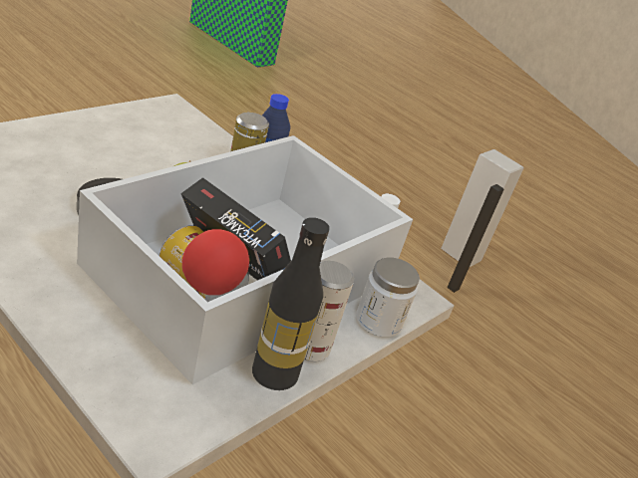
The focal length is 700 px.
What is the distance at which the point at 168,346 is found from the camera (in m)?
0.857

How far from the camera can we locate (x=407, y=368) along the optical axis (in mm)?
2203

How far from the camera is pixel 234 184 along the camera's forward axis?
3.609 feet

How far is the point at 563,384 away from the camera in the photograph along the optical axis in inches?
90.90

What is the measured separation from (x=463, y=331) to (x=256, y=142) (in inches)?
58.56

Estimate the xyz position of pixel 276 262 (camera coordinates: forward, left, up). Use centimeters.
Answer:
(89.8, 5.4, -3.0)

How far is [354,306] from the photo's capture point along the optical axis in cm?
103.0

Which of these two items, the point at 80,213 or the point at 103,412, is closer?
the point at 103,412

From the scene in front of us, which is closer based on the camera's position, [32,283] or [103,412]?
[103,412]

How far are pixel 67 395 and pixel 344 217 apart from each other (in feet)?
1.627

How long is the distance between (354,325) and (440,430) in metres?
1.158

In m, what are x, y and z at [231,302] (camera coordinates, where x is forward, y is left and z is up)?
(0.804, 0.099, -0.072)

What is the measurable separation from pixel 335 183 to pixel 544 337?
5.413 feet

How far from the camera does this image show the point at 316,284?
78.9 centimetres

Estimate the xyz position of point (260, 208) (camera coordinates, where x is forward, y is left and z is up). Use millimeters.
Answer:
(1173, 97, 51)

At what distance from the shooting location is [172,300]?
2.687ft

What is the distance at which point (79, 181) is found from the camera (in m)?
1.123

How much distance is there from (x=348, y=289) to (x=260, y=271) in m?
0.128

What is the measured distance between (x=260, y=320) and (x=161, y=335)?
0.395 ft

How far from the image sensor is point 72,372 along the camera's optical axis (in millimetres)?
820
